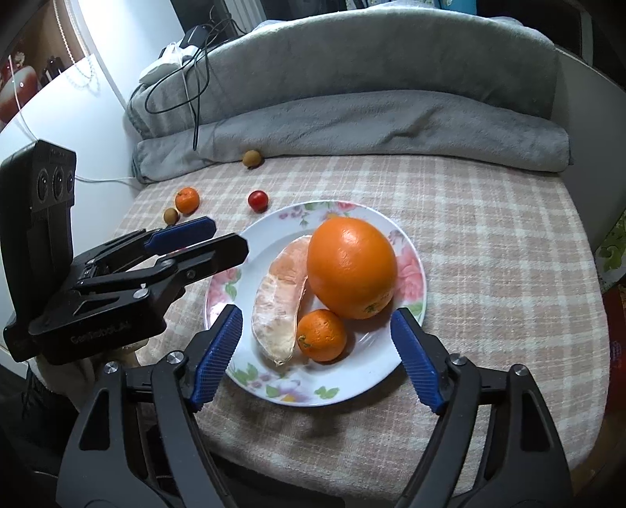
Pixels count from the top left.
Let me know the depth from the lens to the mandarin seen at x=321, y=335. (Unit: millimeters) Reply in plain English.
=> The mandarin seen at x=321, y=335 has a depth from the camera of 148 millimeters.
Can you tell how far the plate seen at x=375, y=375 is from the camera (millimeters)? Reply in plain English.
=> The z-distance from the camera to the plate seen at x=375, y=375 is 130 millimeters.
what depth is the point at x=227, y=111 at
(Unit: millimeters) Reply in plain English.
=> The camera sees the point at x=227, y=111 at a depth of 362 millimeters.
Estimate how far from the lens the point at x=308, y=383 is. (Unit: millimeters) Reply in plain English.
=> The point at x=308, y=383 sits 141 millimeters from the camera.
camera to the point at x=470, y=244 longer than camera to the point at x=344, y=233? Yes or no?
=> Yes.
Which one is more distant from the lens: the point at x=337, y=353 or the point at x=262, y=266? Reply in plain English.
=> Comparing the point at x=337, y=353 with the point at x=262, y=266, the object at greater depth is the point at x=262, y=266.
